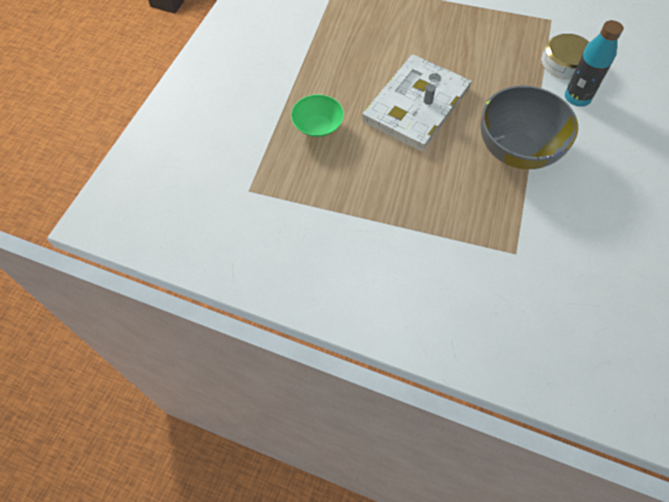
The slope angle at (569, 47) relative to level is 0 degrees.
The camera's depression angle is 62 degrees.
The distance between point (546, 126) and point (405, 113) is 23 centimeters.
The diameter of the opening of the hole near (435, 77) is 2 centimeters.
